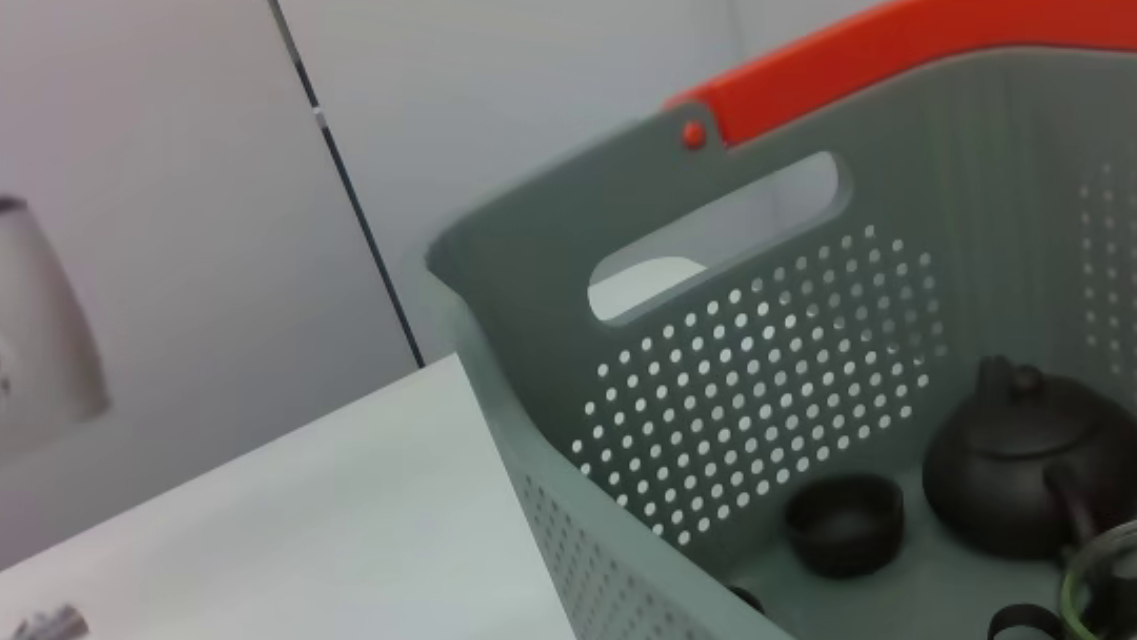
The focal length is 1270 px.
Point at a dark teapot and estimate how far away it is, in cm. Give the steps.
Location: (1036, 464)
Edge pixels: (988, 552), (1087, 386)
Apparent size = √((1087 − 988)² + (552 − 386)²) = 193 px
Physical size ≈ 7.3 cm
Depth = focal length × physical size ÷ apparent size = 1270 × 7.3 ÷ 193 = 48.0 cm
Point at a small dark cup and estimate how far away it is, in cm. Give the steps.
Location: (841, 521)
Edge pixels: (784, 532), (903, 521)
Apparent size = √((903 − 784)² + (532 − 521)²) = 120 px
Physical size ≈ 4.6 cm
Depth = focal length × physical size ÷ apparent size = 1270 × 4.6 ÷ 120 = 48.7 cm
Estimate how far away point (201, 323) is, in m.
0.80
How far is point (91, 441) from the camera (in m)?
0.81
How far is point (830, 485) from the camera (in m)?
0.52
